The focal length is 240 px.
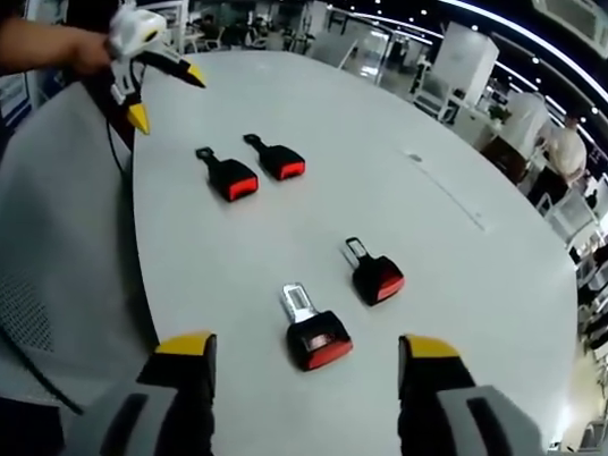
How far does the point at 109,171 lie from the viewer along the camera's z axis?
28.2 centimetres

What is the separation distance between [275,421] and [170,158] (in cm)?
41.3

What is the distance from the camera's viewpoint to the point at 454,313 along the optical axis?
0.260 meters

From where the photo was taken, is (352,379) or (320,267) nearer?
(352,379)

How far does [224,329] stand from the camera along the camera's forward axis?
204 mm

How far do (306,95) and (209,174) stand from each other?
0.543 metres

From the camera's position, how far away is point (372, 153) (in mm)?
498

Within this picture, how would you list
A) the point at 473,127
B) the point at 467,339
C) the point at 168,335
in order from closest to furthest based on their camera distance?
1. the point at 168,335
2. the point at 467,339
3. the point at 473,127

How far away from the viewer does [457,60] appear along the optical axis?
2.962 meters

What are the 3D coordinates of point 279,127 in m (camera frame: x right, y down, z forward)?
(-0.053, -0.223, 0.499)

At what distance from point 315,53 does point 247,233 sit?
6.193ft

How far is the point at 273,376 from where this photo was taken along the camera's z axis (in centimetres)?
18.4

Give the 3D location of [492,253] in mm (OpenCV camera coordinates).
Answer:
(373, 48, 364)

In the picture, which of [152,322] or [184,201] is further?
[184,201]

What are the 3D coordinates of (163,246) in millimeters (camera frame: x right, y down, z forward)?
(-165, 21, 249)

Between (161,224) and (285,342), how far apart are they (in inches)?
8.20

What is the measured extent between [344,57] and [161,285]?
1748 mm

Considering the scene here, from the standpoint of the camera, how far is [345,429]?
157 millimetres

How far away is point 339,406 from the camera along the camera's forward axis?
17.2cm

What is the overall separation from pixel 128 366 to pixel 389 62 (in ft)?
16.899

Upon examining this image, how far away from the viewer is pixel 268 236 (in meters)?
0.289

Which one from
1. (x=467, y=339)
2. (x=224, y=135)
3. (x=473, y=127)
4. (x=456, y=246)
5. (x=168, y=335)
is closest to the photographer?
(x=168, y=335)

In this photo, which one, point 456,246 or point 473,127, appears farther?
point 473,127
